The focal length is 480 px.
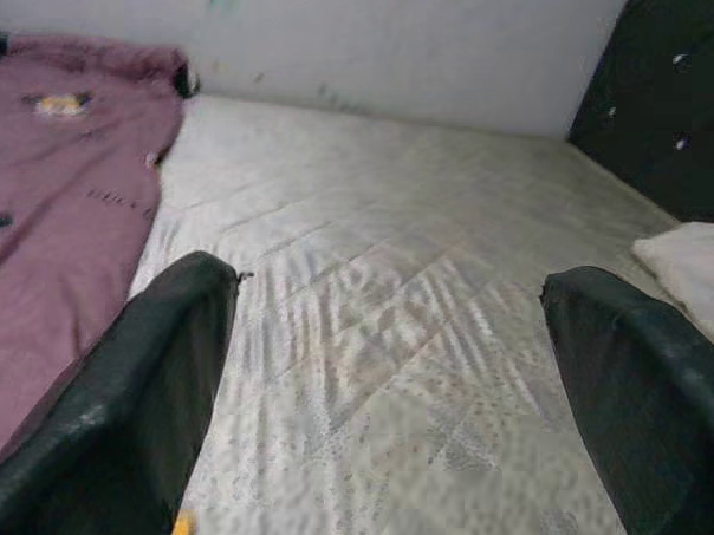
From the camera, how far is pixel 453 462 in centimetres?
52.3

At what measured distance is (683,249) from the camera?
919mm

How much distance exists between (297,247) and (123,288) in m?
0.278

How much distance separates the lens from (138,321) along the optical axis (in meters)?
0.070

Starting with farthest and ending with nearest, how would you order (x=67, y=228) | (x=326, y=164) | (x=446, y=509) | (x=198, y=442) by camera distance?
(x=326, y=164) → (x=67, y=228) → (x=446, y=509) → (x=198, y=442)

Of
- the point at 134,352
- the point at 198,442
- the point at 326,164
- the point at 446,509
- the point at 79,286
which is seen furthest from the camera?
the point at 326,164

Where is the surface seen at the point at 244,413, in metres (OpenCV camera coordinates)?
(-0.122, 0.158, 0.522)

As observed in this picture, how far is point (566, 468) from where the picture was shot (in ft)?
1.786

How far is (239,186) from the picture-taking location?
941 mm

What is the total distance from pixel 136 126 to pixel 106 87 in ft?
0.714

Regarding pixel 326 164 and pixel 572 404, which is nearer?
pixel 572 404

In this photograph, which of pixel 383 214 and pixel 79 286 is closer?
pixel 79 286

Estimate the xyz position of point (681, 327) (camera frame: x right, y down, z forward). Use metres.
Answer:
(0.048, 0.009, 0.072)

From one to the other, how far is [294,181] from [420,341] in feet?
1.614

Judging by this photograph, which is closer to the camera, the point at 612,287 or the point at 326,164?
the point at 612,287

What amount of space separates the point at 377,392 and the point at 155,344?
0.537 metres

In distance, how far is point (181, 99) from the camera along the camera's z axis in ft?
4.172

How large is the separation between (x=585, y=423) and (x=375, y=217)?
0.862m

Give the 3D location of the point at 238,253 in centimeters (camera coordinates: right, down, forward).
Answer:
(-18.8, -2.3, 76.0)

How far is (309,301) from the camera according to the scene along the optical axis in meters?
0.696

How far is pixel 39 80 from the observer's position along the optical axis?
1.085 metres

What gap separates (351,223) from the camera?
0.904m

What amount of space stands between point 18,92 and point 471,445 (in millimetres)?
1145
